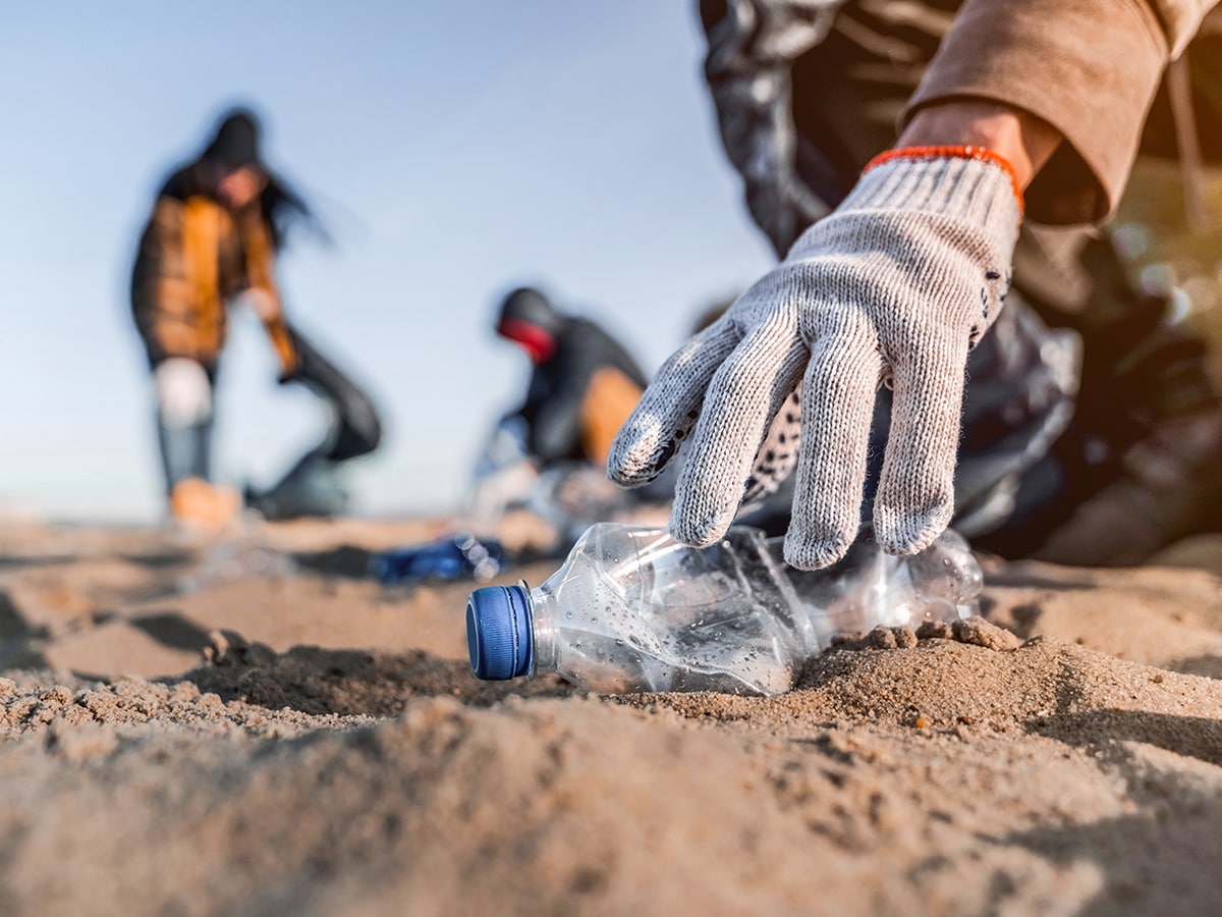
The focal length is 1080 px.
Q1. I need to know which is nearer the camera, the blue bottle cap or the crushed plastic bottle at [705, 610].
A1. the blue bottle cap

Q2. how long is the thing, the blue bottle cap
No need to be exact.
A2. approximately 3 cm

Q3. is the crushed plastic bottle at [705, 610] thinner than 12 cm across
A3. yes

